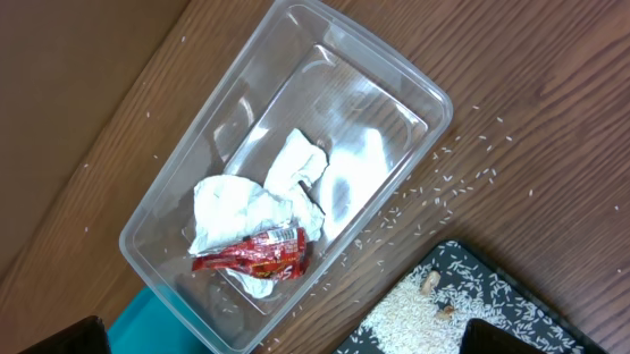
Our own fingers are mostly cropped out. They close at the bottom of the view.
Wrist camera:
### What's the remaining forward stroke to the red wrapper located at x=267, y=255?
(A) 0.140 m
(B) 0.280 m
B

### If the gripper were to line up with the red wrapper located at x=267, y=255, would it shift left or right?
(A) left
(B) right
A

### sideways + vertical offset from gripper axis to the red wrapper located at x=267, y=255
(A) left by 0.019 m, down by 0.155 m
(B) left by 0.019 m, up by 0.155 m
A

